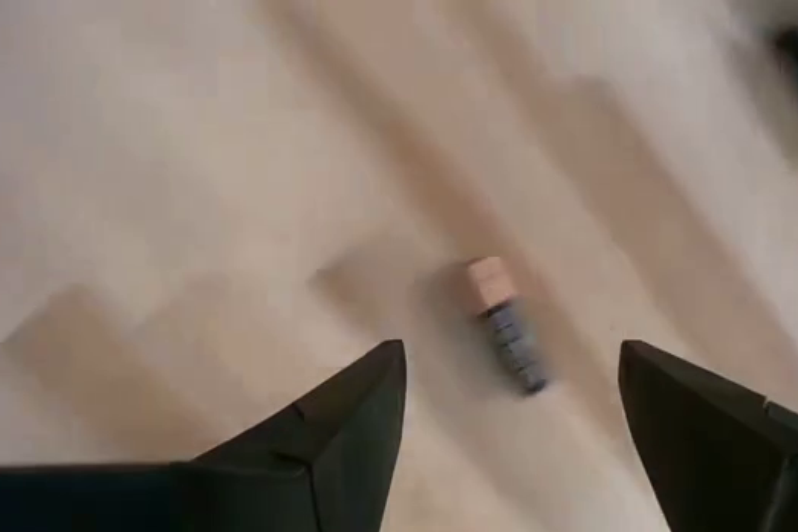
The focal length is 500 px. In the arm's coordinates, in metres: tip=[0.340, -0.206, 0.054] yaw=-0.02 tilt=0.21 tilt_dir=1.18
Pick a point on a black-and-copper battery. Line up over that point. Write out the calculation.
Black-and-copper battery: pixel (496, 292)
Going straight down, the gripper lands at: (492, 304)
Error right in the picture: about 0.001 m
Error up in the picture: about 0.004 m
Picture right, in the arm's axes = (cos(yaw), sin(yaw)) = (cos(-0.02), sin(-0.02)) = (1.000, -0.020)
Picture up, in the arm's axes = (-sin(yaw), cos(yaw)) = (0.020, 1.000)
Move = error right * picture right + error up * picture up = 0.001 * (1.000, -0.020) + 0.004 * (0.020, 1.000) = (0.001, 0.004) m
Goal = tip + move = (0.340, -0.206) + (0.001, 0.004) = (0.341, -0.202) m
Distance to move = sqrt(0.001^2 + 0.004^2) = 0.004 m
Already lined up (within 0.02 m)? 0.004 < 0.02, so yes
